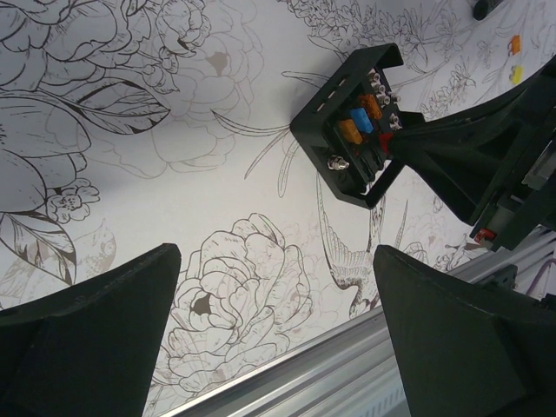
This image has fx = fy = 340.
<question>Compare the depth of the surface at <219, 153> and the surface at <379, 23>. Which is farther?</question>
<answer>surface at <379, 23></answer>
<question>The surface at <482, 82> — depth (cm)?</question>
<answer>37.1</answer>
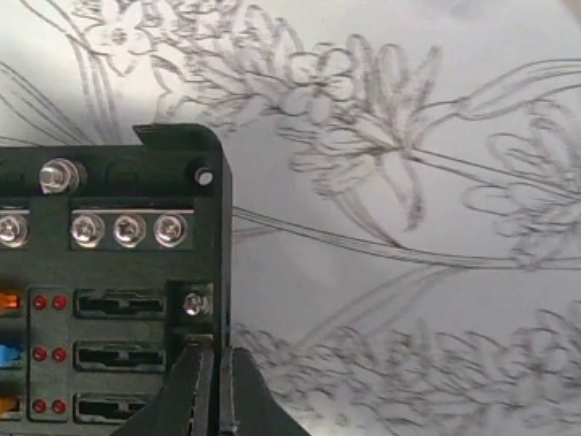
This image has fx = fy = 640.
<question>Compare the depth of the surface at <197, 360> and the surface at <415, 29>. Which is farther?</question>
<answer>surface at <415, 29></answer>
<question>The surface at <326, 113> — depth (cm)?</question>
<answer>18.8</answer>
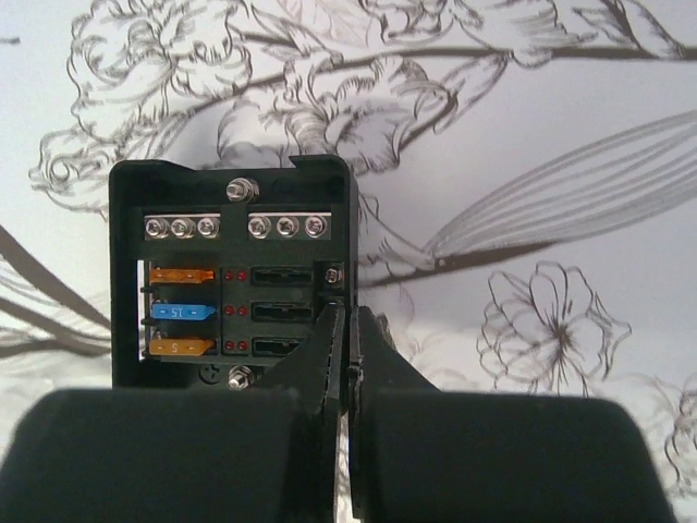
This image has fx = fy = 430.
<question>Compare the depth of the surface at <591, 213> and the surface at <319, 461>. Which is farther?</question>
<answer>surface at <591, 213></answer>
<question>The surface at <158, 95> — depth (cm)?</question>
<answer>18.1</answer>
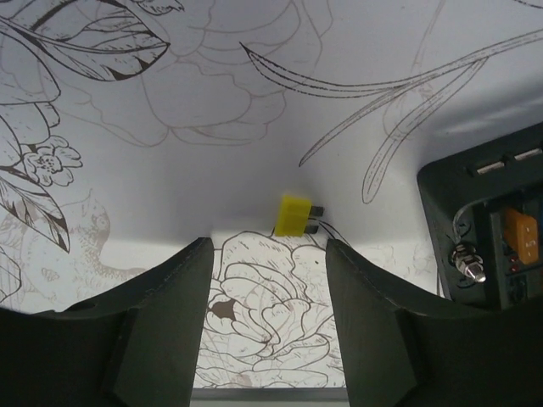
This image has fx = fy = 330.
<question>Compare the depth of the surface at <86, 41> and the surface at <398, 351>. Which is farther?</question>
<answer>surface at <86, 41></answer>
<question>The surface at <186, 231> — depth (cm)?</question>
<answer>14.9</answer>
